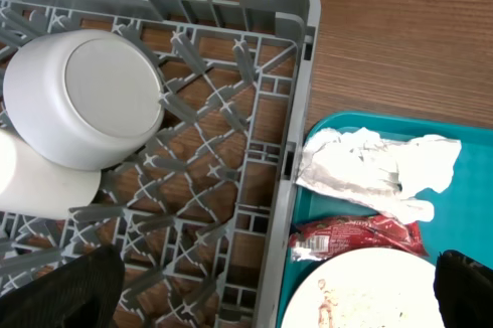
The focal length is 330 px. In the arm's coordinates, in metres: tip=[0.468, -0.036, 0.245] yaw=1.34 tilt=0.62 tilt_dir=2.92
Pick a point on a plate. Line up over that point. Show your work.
Plate: at (375, 293)
Where the gripper would land: (280, 225)
Gap right in the image: about 0.093 m
Gap up in the image: about -0.069 m
Image right, in the arm's axes = (cos(yaw), sin(yaw)) = (cos(1.34), sin(1.34)) = (0.229, 0.973)
Image up, in the arm's axes = (-sin(yaw), cos(yaw)) = (-0.973, 0.229)
Move = gap right * image right + gap up * image up = 0.093 * (0.229, 0.973) + (-0.069) * (-0.973, 0.229) = (0.088, 0.075) m
New position = tip + move = (0.468, -0.036) + (0.088, 0.075) = (0.556, 0.039) m
Length of the move = sqrt(0.088^2 + 0.075^2) = 0.116 m
Lined up to begin with (within 0.02 m)? 0.116 >= 0.02, so no
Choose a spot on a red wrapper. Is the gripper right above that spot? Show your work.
Red wrapper: at (361, 236)
Where the gripper would land: (280, 225)
Gap right in the image: about 0.079 m
Gap up in the image: about -0.015 m
Image right, in the arm's axes = (cos(yaw), sin(yaw)) = (cos(1.34), sin(1.34)) = (0.229, 0.973)
Image up, in the arm's axes = (-sin(yaw), cos(yaw)) = (-0.973, 0.229)
Move = gap right * image right + gap up * image up = 0.079 * (0.229, 0.973) + (-0.015) * (-0.973, 0.229) = (0.033, 0.073) m
New position = tip + move = (0.468, -0.036) + (0.033, 0.073) = (0.501, 0.037) m
Length of the move = sqrt(0.033^2 + 0.073^2) = 0.080 m
Lined up (within 0.02 m)? 0.080 >= 0.02, so no
